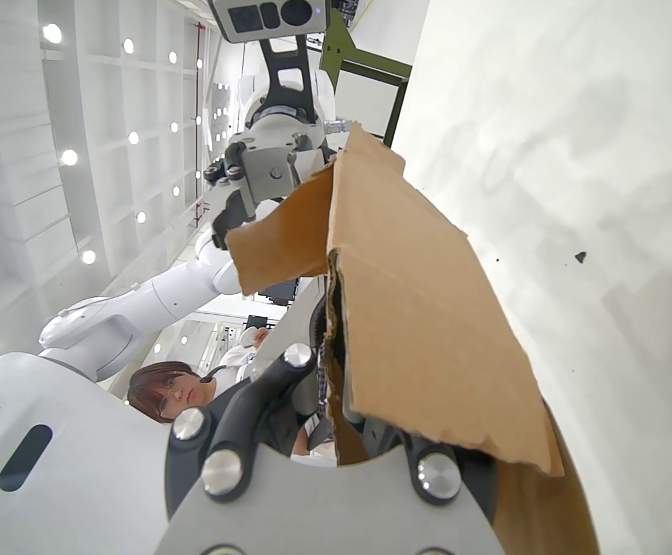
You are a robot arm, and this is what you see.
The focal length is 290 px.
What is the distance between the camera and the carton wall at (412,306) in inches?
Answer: approximately 3 in
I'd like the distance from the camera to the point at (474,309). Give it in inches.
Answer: approximately 4 in
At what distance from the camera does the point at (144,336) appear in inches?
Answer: approximately 20 in
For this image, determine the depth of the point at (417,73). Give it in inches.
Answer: approximately 19 in
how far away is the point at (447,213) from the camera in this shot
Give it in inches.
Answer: approximately 14 in
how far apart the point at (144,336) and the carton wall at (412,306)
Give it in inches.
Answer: approximately 22 in
